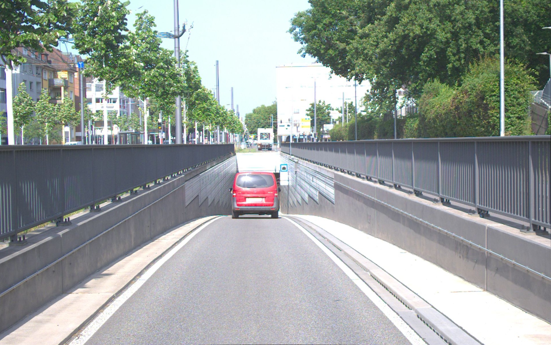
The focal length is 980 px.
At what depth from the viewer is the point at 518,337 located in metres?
8.32

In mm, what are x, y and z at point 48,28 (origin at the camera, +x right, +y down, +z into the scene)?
(-3782, -2347, 16509)

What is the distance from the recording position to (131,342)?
829 centimetres

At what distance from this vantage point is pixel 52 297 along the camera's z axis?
10346 mm

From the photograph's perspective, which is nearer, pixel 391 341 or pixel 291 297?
pixel 391 341

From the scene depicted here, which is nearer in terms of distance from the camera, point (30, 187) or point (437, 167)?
point (30, 187)

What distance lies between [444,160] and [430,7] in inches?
1746

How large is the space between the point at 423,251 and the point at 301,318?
6.87 metres

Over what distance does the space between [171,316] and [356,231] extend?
47.6ft

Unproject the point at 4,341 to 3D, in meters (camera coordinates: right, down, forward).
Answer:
(-2.23, 1.41, 8.15)

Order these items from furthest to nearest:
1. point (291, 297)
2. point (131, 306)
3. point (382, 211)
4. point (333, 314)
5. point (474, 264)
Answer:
1. point (382, 211)
2. point (474, 264)
3. point (291, 297)
4. point (131, 306)
5. point (333, 314)

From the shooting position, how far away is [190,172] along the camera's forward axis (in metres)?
32.2

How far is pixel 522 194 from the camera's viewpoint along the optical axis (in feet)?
35.6

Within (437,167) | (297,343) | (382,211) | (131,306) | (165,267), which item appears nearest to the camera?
(297,343)

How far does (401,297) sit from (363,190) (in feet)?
47.2

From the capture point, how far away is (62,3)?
623 inches

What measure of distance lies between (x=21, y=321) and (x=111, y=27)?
685 inches

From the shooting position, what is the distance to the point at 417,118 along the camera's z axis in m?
63.4

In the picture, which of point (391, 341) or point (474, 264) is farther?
point (474, 264)

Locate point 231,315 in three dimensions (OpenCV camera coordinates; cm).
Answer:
(-42, 145, 984)

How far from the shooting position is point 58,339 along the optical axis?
833 cm

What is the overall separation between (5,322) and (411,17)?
51.3 meters

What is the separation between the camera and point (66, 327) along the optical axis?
885cm
